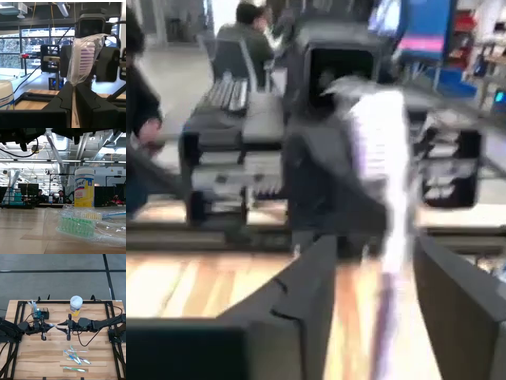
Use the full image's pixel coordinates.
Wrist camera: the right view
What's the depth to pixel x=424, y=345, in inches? About 15.9 inches.
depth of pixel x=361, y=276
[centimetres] About 51.4 centimetres.
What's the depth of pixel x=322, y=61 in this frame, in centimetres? About 21.1 centimetres.
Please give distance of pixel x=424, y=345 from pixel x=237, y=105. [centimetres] About 84.8 centimetres.
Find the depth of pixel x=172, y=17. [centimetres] About 447.5 centimetres.
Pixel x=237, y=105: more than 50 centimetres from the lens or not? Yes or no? Yes.
